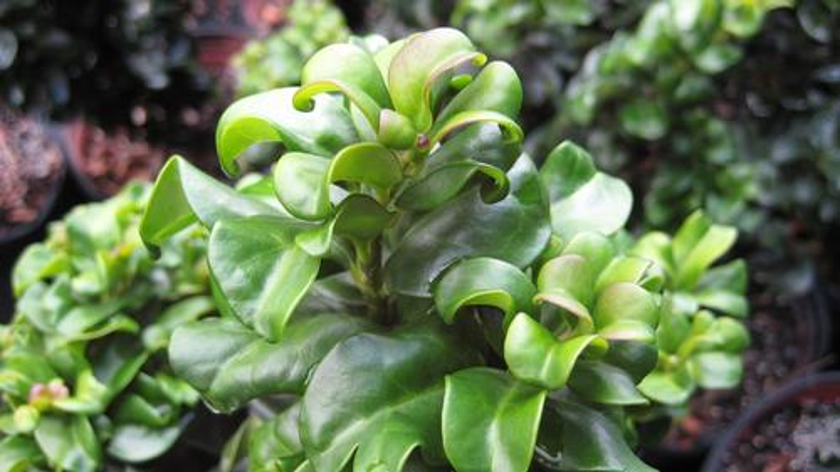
**Estimate depth: the plant stem near 370,277.**
423 mm

**What's the z-distance of the glossy green leaf near 254,356 from the camera?**
411 mm

**Can you tell how far the potted plant near 417,276 is from the camera?**
412 mm

